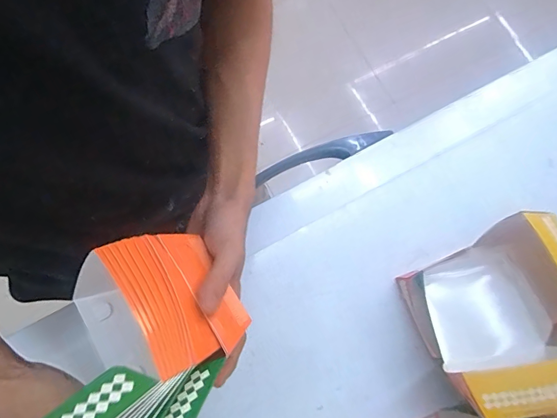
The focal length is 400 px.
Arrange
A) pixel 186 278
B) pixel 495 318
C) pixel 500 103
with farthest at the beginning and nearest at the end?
pixel 500 103
pixel 495 318
pixel 186 278

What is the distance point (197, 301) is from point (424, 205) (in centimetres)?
40.1

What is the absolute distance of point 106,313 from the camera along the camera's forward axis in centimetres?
36.8

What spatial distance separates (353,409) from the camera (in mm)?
501

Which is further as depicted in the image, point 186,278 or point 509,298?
point 509,298

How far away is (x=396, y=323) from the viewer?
0.537 metres

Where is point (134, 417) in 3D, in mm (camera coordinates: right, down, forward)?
(-90, 130, 246)

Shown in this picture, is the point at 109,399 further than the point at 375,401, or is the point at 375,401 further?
the point at 375,401

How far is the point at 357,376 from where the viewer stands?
0.515 metres

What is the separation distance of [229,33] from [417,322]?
0.402 metres

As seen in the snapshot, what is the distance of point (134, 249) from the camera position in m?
0.301

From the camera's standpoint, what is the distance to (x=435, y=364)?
0.511m

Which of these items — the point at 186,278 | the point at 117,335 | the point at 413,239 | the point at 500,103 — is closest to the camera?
the point at 186,278

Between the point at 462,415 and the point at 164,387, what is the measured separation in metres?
0.377

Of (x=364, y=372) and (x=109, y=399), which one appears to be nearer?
(x=109, y=399)

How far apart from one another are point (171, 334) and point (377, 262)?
0.351 metres

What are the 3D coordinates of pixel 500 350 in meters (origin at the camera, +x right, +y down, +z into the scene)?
(0.258, 0.165, 0.479)

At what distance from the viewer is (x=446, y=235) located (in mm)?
578

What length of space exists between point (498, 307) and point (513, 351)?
0.052 metres

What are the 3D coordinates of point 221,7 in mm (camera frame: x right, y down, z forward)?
(-54, -188, 374)

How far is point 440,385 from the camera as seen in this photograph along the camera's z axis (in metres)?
0.501

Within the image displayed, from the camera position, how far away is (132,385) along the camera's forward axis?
25.9 centimetres

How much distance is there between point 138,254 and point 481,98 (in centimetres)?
59.2
